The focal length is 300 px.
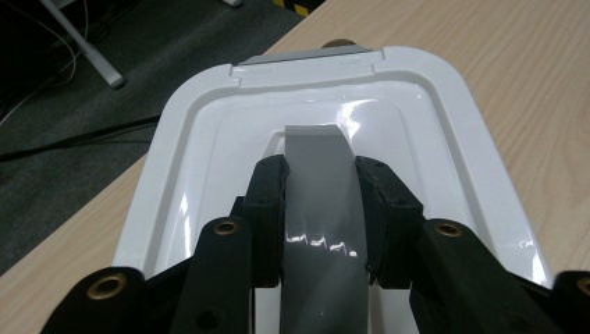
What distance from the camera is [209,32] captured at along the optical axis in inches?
61.83

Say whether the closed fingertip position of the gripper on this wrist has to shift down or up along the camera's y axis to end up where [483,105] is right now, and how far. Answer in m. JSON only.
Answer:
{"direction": "up", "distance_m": 0.070}

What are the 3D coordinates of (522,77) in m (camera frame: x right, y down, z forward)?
(0.238, -0.094, 0.313)

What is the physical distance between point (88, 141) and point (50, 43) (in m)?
0.788

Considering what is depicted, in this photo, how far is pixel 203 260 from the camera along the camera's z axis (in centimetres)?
6.2

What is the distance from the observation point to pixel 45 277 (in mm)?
285

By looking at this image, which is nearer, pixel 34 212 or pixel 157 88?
pixel 34 212

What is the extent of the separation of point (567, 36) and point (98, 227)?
0.541 m

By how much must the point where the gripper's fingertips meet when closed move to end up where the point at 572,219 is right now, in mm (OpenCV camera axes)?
(209, 33, 122)

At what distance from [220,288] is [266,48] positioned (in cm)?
150.0

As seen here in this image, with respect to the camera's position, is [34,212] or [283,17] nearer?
[34,212]

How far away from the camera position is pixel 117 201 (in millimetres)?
317

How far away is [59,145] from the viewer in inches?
51.66

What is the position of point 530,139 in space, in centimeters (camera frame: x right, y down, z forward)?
(21.7, -2.5, 27.5)

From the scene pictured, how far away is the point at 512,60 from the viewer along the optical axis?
32.7 cm

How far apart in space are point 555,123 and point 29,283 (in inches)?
20.40

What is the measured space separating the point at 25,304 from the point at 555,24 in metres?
0.619

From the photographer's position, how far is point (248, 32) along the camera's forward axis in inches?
59.69

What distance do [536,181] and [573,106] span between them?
0.323 ft

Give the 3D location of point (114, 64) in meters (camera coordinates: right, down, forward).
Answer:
(-0.935, -0.533, 1.558)

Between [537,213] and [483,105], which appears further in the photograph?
[483,105]

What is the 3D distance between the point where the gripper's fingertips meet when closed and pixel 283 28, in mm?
1542

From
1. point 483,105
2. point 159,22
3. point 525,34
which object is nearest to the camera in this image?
point 483,105

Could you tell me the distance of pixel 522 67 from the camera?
320mm

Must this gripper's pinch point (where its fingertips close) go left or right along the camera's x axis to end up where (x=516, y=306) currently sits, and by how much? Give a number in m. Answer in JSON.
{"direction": "right", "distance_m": 0.028}

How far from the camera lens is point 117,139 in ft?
4.181

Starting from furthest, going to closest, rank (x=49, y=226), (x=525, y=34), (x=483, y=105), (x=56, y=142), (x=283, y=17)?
1. (x=283, y=17)
2. (x=56, y=142)
3. (x=49, y=226)
4. (x=525, y=34)
5. (x=483, y=105)
